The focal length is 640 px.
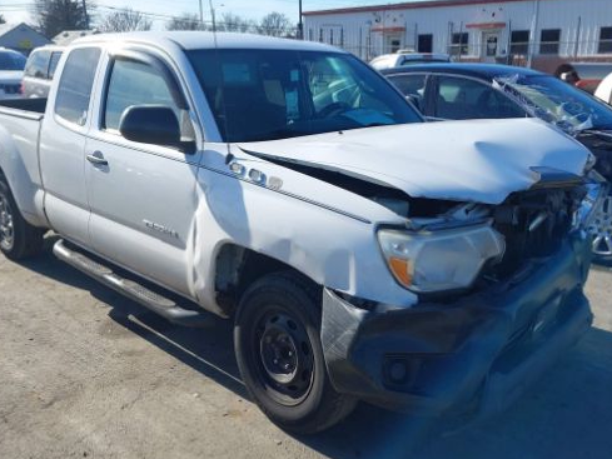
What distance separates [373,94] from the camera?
14.9 ft

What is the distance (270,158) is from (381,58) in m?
11.7

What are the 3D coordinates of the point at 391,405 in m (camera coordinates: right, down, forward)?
(0.37, 0.77, 2.77)

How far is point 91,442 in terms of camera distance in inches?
131

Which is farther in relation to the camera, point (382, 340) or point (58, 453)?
point (58, 453)

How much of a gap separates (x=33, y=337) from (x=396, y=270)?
122 inches

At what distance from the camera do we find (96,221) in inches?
176

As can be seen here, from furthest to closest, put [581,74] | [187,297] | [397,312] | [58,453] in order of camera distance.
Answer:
[581,74] > [187,297] > [58,453] > [397,312]

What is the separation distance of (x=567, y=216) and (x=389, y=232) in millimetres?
1460

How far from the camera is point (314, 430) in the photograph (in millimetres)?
3240

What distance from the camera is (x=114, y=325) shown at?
4.79 metres

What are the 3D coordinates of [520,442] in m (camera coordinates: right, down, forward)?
(1.12, 1.11, 3.32)

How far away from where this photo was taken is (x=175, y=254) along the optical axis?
12.3 ft

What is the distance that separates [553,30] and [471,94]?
109 ft

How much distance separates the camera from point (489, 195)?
2769 mm

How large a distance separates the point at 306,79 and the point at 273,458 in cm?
241

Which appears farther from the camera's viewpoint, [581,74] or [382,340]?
[581,74]

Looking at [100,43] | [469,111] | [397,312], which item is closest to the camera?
[397,312]

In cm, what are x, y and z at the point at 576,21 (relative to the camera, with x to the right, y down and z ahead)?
(1470, -1129, 3520)

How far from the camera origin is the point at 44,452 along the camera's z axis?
128 inches

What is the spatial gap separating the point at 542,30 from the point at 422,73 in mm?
33148

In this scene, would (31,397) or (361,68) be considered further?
(361,68)

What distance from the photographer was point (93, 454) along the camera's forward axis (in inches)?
127
